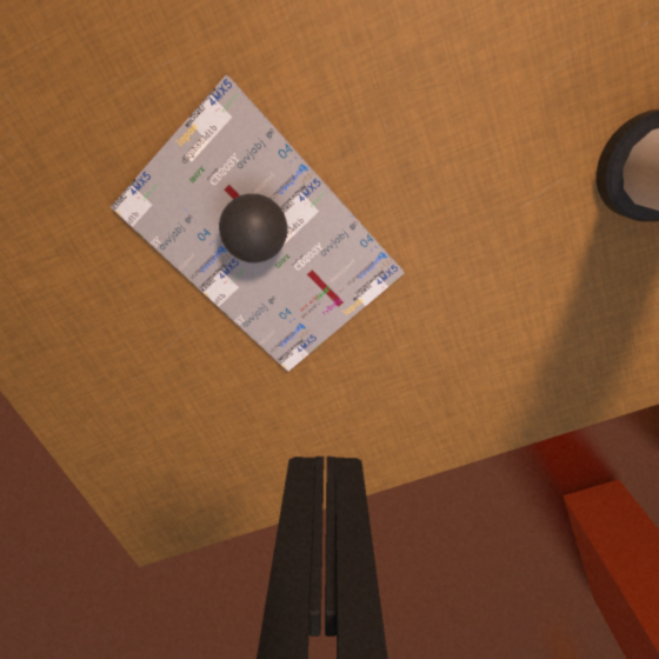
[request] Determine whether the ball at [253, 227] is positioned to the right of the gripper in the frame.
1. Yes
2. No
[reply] 2
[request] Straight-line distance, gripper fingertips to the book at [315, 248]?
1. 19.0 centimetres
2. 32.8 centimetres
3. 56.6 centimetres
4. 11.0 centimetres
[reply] 2
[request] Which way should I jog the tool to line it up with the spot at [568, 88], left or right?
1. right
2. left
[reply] 1
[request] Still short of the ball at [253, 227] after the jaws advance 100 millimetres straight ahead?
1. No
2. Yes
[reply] 2
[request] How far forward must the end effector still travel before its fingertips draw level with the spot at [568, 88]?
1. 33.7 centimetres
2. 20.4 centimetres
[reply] 1
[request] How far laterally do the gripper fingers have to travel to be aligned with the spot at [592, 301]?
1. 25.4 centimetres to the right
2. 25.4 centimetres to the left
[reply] 1
